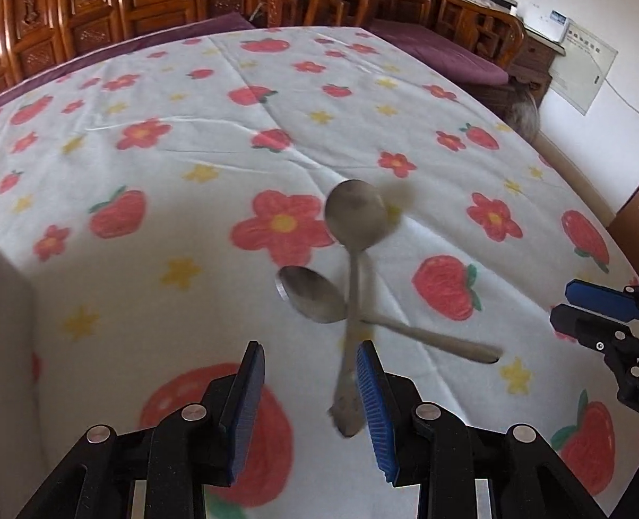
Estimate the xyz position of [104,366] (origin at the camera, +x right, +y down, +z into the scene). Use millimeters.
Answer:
(-119, 59, 145)

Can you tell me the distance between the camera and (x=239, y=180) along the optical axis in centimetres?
23.8

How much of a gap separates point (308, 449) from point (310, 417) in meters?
0.017

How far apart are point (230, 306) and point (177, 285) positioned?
0.118ft

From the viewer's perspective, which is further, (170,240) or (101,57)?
(101,57)

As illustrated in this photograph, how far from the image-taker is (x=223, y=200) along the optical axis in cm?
22.5

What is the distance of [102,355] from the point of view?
5.84 inches

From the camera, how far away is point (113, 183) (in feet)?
0.734

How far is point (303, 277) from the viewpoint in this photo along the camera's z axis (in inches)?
7.07

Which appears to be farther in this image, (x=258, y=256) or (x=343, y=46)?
(x=343, y=46)

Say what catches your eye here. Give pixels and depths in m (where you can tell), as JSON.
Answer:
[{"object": "metal tray", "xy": [7, 311]}, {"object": "tablecloth", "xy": [206, 131], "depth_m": 0.274}]

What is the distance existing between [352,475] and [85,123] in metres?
0.406

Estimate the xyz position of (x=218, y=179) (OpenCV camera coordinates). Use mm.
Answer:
(-77, -62, 237)

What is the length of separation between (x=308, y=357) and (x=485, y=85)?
43.41 inches

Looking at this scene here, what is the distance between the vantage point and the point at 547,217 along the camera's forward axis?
272 millimetres

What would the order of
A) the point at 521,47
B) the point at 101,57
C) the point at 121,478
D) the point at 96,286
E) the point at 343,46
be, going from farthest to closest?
the point at 521,47 > the point at 101,57 > the point at 343,46 > the point at 96,286 > the point at 121,478

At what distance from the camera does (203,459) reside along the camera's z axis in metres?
0.065

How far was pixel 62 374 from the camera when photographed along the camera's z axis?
13.6 cm
